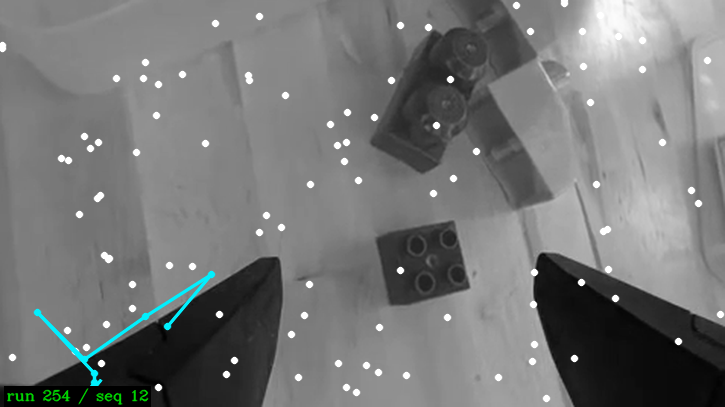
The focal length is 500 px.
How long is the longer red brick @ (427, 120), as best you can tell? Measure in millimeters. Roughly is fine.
67 mm
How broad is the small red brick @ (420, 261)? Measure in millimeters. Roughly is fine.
35 mm
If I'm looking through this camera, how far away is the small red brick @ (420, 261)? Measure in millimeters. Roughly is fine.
213 mm
